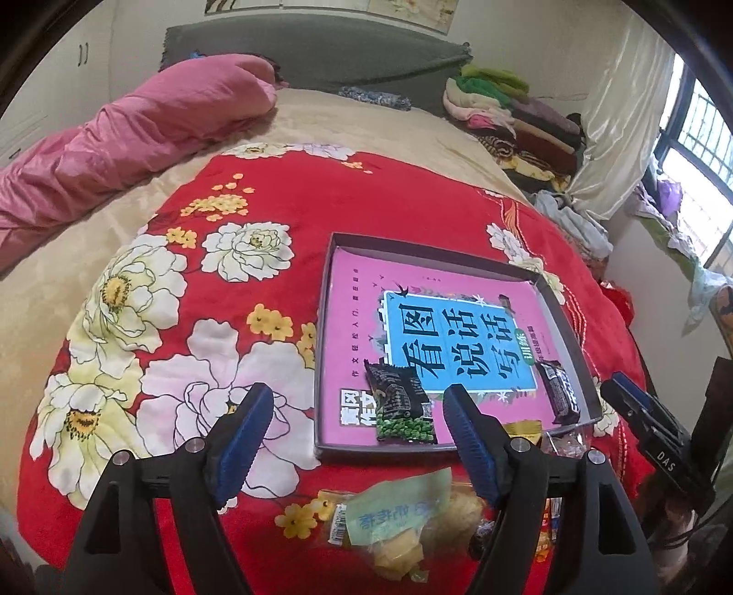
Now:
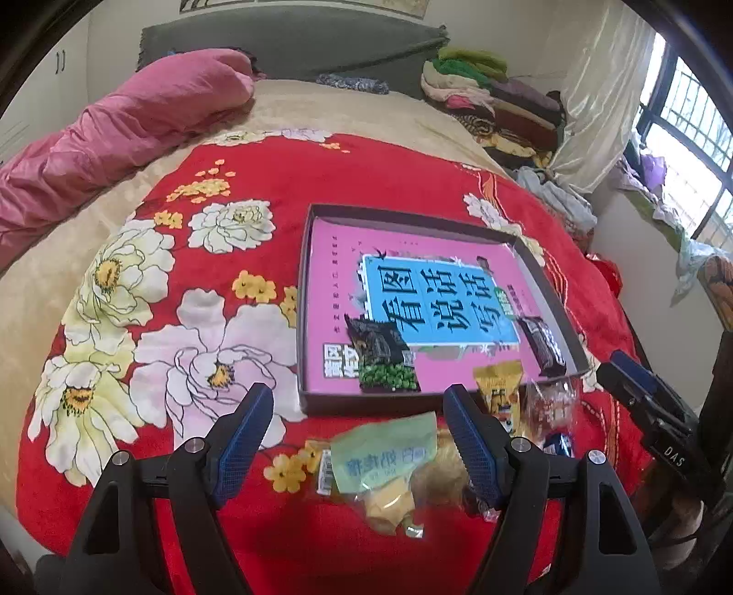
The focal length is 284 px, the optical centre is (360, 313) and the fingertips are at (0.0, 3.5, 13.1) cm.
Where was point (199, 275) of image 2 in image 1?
[212, 304]
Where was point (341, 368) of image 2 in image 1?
[357, 415]
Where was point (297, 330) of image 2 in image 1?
[313, 372]
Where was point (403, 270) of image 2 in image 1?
[425, 309]
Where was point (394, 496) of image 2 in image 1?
[404, 548]
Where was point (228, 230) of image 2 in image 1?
[245, 256]
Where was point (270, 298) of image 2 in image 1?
[286, 336]
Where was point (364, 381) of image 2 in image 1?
[382, 434]
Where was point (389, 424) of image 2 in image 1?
[404, 478]
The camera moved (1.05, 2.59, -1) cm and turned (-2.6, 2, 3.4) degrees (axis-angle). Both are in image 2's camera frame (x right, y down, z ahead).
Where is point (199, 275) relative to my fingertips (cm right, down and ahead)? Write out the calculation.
Match in image 1: (212, 304)
Lens distortion: too large to triangulate
Estimated depth ≈ 23.9 cm
Right of the camera ≈ -15.4 cm
Down from the camera ≈ -3.6 cm
Offset = (right, down, depth) - fingertips = (-15.4, -3.6, 23.9) - (0.0, 3.5, 13.1) = (-15.4, -7.1, 10.8) cm
Between the fingers? no
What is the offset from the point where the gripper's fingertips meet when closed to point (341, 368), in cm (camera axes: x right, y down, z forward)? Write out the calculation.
Match in image 1: (357, 415)
Lens distortion: too large to triangulate
Estimated depth ≈ 22.2 cm
Right of the camera = (x - centre x) * depth / focal length = (341 - 360) * 22.2 / 284 = -1.5 cm
Down from the camera = (y - centre y) * depth / focal length = (368 - 313) * 22.2 / 284 = 4.3 cm
Offset = (right, down, depth) - fingertips = (-1.5, 4.3, 22.2) - (0.0, 3.5, 13.1) = (-1.5, 0.8, 9.1) cm
Between the fingers? no
